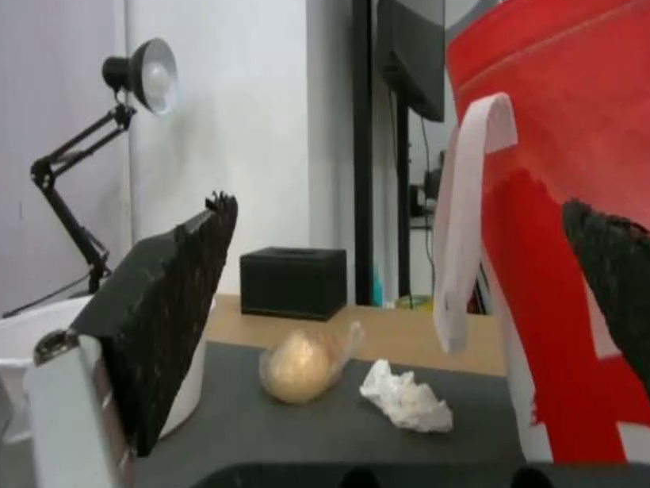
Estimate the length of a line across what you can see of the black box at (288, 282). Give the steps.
True size ≈ 22.4 cm
Endpoints: (241, 281), (346, 285)
Apparent size = sqrt((346 - 241)^2 + (285 - 281)^2) = 105 px
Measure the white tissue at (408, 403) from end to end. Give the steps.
True size ≈ 11.5 cm
Endpoints: (370, 368), (440, 431)
Apparent size = sqrt((440 - 370)^2 + (431 - 368)^2) = 94 px
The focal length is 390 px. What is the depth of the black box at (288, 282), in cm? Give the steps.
Distance = focal length * true size / apparent size = 390 * 22.4 / 105 = 83.2 cm
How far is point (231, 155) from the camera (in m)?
0.972
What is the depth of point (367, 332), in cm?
70.5
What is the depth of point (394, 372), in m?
0.547
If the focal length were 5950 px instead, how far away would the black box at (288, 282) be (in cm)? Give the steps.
Distance = focal length * true size / apparent size = 5950 * 22.4 / 105 = 1269.3 cm
